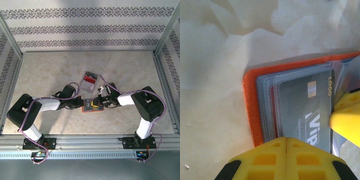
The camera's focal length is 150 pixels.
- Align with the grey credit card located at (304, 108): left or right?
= right
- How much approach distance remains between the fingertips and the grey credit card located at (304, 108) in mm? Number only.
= 17
